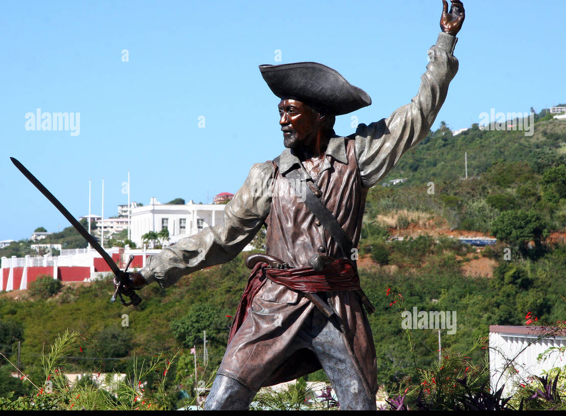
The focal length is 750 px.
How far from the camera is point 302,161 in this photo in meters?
3.81

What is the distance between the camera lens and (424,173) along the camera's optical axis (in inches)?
2231

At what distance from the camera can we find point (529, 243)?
32.3m

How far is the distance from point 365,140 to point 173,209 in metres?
50.8

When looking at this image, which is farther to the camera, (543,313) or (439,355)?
(543,313)

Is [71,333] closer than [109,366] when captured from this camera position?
Yes

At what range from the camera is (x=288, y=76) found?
3701 millimetres

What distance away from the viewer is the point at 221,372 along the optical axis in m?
3.42

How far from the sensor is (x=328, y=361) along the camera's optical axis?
3538mm

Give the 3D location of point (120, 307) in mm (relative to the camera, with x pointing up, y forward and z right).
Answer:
(-4150, 31204, -6754)

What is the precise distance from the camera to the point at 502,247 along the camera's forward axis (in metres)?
32.2

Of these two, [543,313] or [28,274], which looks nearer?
[543,313]

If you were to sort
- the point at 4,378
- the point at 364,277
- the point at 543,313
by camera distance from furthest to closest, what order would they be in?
the point at 364,277, the point at 543,313, the point at 4,378

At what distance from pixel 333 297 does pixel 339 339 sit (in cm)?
20

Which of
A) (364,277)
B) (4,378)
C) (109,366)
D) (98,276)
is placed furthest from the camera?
(98,276)

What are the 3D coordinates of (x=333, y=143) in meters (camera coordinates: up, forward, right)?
(0.32, 3.75, 0.25)

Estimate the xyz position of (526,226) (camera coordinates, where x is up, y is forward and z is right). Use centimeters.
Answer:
(-80, 3190, 1031)

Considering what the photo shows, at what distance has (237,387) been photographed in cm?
342

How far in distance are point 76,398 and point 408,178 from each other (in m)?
53.3

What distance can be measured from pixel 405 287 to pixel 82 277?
1753 cm

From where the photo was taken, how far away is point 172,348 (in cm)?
2475

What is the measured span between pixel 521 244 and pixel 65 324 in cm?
1922

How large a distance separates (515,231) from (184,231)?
26.7 metres
